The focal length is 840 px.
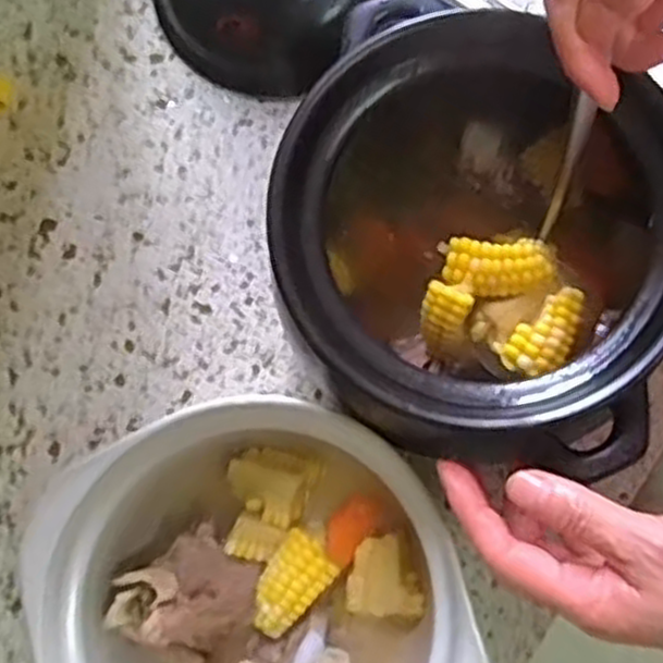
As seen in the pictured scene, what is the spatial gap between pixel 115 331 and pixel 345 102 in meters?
0.244

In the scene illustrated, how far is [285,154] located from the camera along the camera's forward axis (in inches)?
15.47

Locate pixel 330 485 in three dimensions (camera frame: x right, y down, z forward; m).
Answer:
(0.001, 0.090, 0.521)

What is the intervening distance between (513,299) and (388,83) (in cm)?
12.8

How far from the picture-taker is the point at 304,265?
39.2 centimetres

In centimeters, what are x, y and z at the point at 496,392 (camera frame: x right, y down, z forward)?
(7.6, 2.7, 38.2)

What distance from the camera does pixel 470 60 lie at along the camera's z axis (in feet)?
1.314

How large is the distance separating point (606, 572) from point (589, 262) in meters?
0.235

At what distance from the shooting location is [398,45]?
0.393m

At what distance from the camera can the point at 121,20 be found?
0.583m

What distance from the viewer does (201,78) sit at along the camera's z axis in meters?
0.574

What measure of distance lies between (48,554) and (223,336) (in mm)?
167

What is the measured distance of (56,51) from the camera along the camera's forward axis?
1.920ft

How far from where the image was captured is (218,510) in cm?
52.2

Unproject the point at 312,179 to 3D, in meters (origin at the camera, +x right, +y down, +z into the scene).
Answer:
(-0.008, -0.073, 0.399)

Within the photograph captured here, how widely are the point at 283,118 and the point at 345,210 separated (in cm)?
10.2

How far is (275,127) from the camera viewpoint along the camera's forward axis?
56.6 centimetres

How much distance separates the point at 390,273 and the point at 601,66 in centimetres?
22.0
